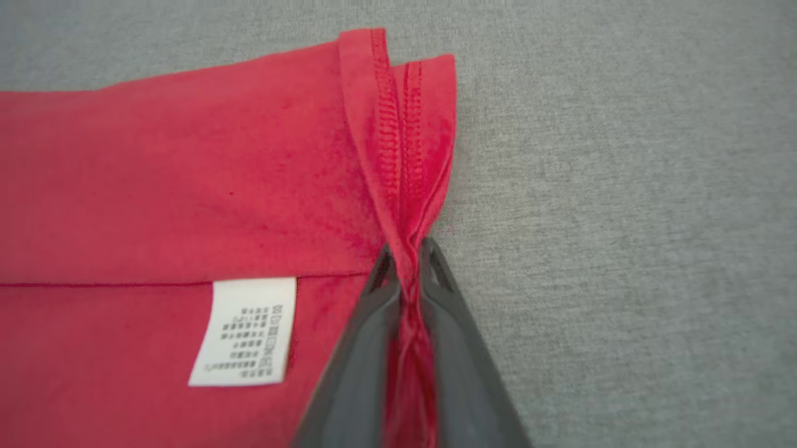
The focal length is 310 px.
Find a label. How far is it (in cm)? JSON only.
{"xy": [241, 358], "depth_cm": 8.7}
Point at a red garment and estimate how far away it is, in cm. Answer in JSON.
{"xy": [245, 170], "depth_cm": 10.2}
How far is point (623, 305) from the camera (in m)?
0.094
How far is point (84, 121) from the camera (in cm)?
11.2
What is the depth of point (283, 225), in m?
0.099
